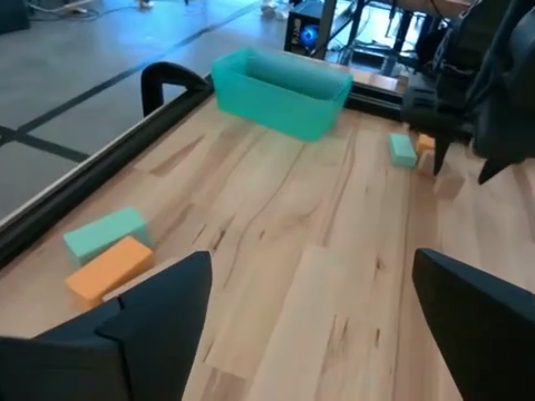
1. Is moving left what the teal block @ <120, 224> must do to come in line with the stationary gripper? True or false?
false
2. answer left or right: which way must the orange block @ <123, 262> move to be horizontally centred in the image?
right
